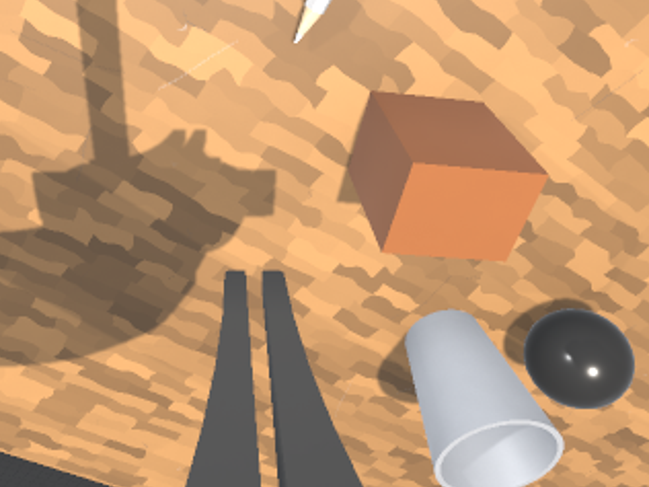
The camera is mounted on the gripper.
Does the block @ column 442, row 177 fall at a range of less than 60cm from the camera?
yep

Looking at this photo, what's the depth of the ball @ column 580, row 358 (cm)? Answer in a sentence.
From where the picture was taken, the ball @ column 580, row 358 is about 37.2cm away.

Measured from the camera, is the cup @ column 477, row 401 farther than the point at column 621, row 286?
nope

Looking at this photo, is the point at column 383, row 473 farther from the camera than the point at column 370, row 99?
yep

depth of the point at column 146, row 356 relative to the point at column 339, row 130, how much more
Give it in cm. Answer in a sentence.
With the point at column 339, row 130 set to zero depth, the point at column 146, row 356 sits at 7.4cm.

